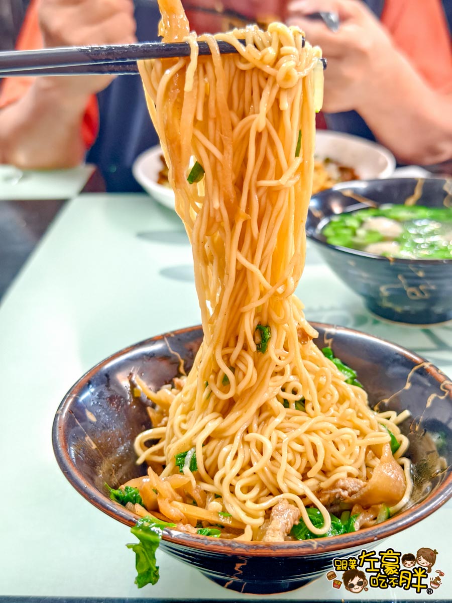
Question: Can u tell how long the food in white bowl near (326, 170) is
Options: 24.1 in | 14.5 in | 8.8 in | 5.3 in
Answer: 8.8 in

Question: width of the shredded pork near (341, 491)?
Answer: 0.3 in.

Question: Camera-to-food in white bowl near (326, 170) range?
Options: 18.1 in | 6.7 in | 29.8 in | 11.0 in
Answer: 29.8 in

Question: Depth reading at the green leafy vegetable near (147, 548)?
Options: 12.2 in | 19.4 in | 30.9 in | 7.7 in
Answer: 12.2 in

